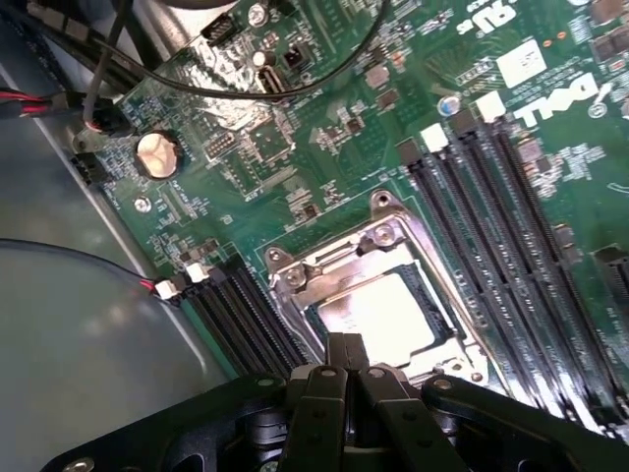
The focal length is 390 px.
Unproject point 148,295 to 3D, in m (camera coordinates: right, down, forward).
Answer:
(-0.083, 0.028, 0.194)

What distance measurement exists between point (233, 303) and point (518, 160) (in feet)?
0.463

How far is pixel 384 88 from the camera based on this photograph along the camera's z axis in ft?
0.493

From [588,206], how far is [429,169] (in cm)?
6.2

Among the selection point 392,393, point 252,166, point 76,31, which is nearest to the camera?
point 392,393

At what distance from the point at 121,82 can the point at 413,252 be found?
15.5cm

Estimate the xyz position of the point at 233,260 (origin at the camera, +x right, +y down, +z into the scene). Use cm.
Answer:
(-3.8, 0.9, 18.1)

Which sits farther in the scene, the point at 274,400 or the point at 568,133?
the point at 568,133

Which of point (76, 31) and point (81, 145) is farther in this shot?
point (81, 145)

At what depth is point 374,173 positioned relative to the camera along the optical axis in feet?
0.530

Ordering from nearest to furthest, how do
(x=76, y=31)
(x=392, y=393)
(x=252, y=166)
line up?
(x=392, y=393) < (x=76, y=31) < (x=252, y=166)

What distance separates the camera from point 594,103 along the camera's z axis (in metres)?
0.137

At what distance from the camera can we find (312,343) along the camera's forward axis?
19.2 centimetres

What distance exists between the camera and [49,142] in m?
0.181

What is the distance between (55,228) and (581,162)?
0.703 ft

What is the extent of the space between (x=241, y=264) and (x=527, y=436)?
135 mm

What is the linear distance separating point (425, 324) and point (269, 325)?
0.245 ft

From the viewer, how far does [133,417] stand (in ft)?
0.520

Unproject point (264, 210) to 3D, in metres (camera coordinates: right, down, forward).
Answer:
(-0.023, -0.014, 0.178)

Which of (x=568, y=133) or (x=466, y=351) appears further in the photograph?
(x=466, y=351)

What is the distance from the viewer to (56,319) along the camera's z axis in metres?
0.149

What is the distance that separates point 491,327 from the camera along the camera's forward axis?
0.170m

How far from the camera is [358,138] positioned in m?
0.159
